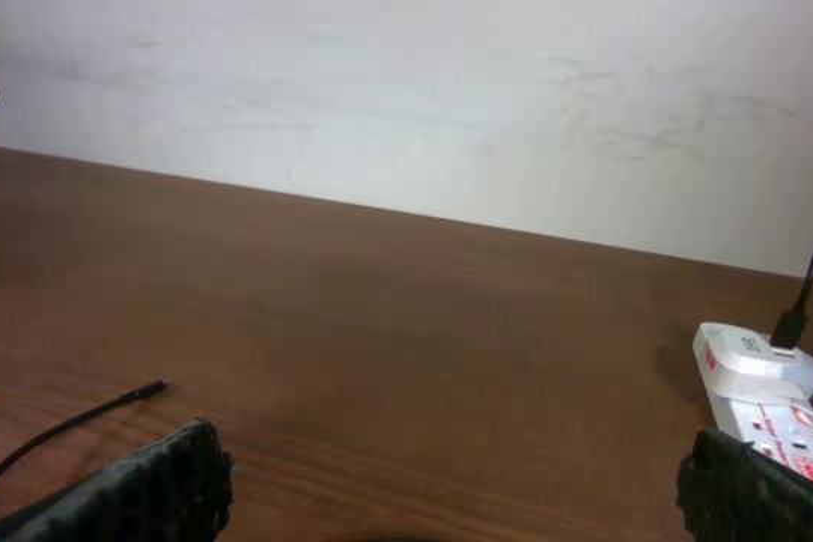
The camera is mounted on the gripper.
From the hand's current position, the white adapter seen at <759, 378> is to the right.
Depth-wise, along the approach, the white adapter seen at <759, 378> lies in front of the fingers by 0.196 m.
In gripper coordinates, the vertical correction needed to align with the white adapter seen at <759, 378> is 0.131 m down.
